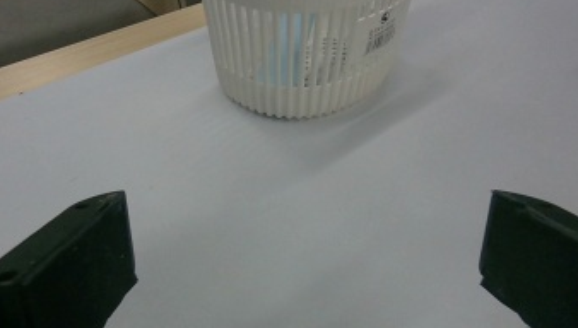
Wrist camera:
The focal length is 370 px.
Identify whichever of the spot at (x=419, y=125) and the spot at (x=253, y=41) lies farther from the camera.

spot at (x=419, y=125)

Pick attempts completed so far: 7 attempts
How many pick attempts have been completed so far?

7 attempts

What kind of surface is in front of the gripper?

It is a flat, plain, pale surface with a light wooden strip along one edge.

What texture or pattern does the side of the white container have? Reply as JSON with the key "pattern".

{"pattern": "vertical ribs and slots"}

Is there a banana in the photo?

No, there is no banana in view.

